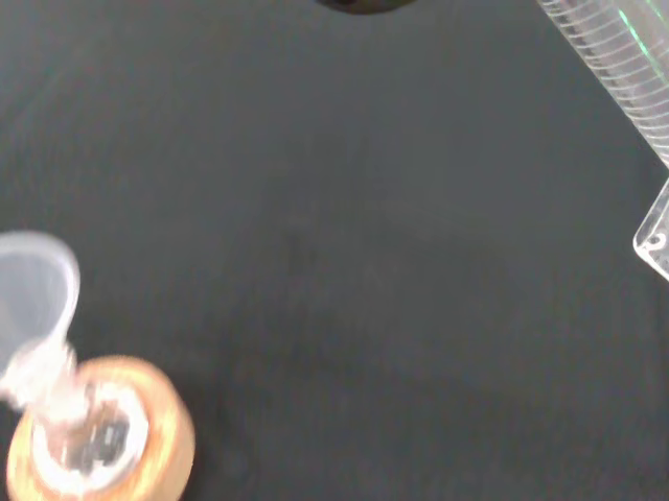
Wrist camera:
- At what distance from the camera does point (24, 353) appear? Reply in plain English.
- The camera is 241 mm from point (24, 353).
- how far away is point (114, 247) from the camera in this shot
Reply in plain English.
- Close to 407 mm.
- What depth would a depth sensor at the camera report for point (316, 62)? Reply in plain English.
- Depth: 511 mm.
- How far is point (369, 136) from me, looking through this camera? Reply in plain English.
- Its depth is about 452 mm.
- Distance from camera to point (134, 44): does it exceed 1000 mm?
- no
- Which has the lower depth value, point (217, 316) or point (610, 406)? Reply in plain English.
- Point (610, 406) is closest.
